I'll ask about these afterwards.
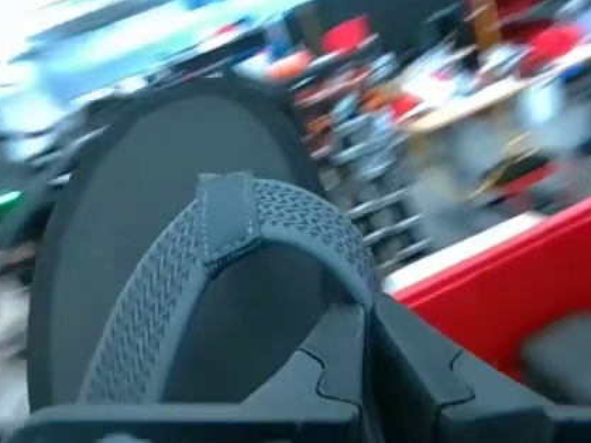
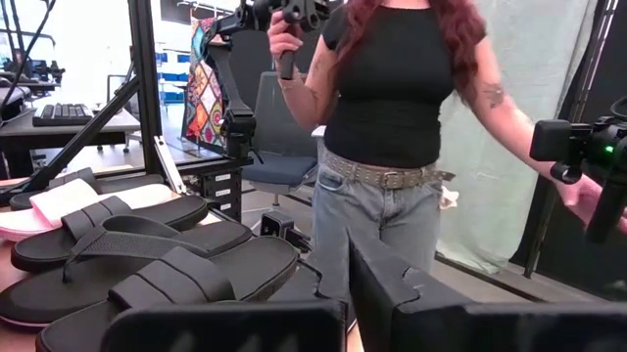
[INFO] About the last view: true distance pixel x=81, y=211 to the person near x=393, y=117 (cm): 58
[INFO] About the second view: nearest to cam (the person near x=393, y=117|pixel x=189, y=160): person near x=393, y=117
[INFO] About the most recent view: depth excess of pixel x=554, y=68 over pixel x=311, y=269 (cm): 158
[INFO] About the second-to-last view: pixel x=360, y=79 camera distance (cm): 217
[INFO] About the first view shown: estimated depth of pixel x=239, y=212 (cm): 11
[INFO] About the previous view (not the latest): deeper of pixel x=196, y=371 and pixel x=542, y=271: pixel x=542, y=271
